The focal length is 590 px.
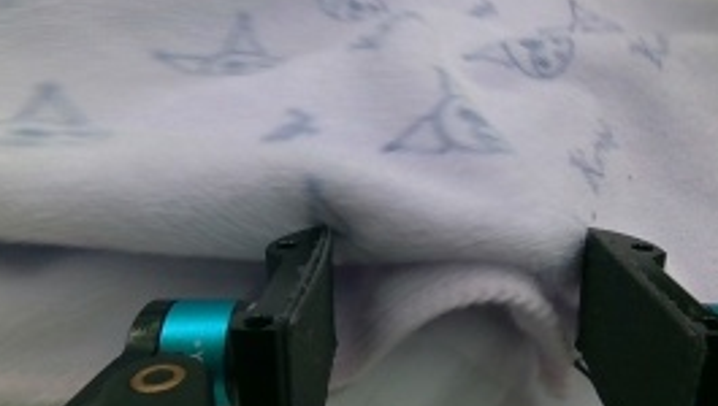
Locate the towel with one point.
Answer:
(424, 166)

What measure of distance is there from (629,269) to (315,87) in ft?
0.253

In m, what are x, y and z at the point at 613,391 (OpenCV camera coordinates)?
(0.035, 0.026, 0.078)

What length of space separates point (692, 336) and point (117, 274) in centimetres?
8.8

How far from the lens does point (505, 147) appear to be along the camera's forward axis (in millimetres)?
120

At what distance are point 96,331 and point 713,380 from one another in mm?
92

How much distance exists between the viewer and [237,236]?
92mm

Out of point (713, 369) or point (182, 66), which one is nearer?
point (713, 369)

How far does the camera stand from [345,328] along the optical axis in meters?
0.095

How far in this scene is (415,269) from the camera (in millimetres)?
92

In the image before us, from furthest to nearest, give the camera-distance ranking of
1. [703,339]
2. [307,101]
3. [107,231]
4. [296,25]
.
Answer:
1. [296,25]
2. [307,101]
3. [107,231]
4. [703,339]

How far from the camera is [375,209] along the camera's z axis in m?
0.089

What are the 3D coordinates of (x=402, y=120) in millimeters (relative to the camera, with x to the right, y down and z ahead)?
(9, -17, 122)

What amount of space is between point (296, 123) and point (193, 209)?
0.033 metres

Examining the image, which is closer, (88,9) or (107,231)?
(107,231)

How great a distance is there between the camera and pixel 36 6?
0.468 ft

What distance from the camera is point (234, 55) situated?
0.139 metres

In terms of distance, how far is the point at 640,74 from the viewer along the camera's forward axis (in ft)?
0.539
